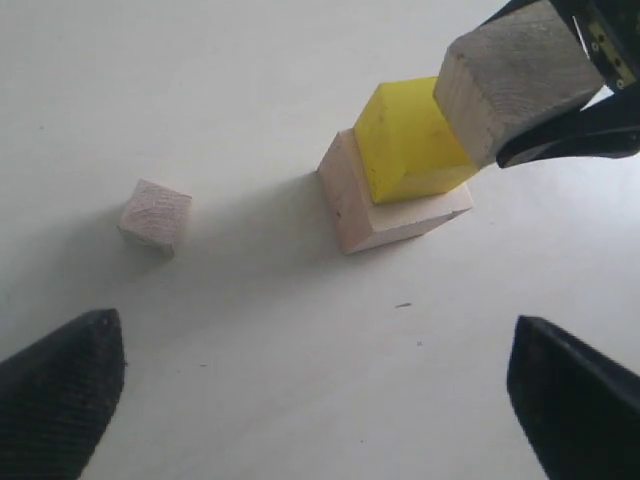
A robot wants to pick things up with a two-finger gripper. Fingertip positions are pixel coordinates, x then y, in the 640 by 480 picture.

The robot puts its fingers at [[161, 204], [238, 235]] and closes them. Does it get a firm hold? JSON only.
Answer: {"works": false, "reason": "finger_hits_object"}

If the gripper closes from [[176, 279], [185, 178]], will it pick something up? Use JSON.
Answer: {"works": true}

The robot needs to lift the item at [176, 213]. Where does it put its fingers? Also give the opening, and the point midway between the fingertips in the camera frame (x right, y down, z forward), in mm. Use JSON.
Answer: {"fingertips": [[118, 209], [199, 238]], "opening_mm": 62, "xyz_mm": [-119, 5, 371]}

